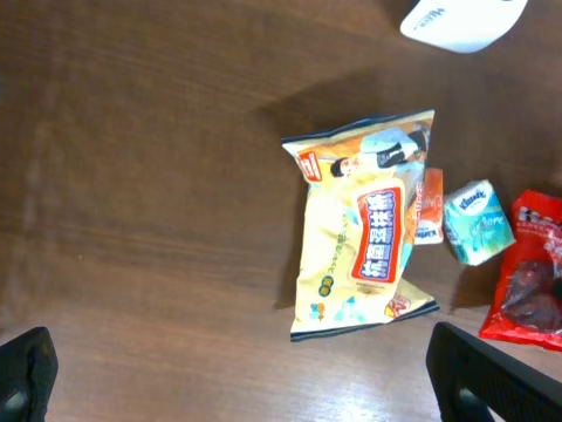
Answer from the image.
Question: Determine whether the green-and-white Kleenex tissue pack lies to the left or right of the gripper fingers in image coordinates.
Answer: right

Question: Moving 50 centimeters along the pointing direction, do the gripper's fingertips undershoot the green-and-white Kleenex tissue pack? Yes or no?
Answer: no

